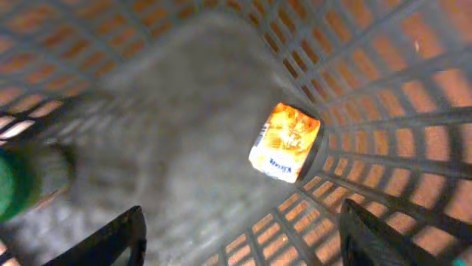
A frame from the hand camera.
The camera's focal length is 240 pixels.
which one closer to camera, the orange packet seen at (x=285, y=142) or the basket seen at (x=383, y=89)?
The basket
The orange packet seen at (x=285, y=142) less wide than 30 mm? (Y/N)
N
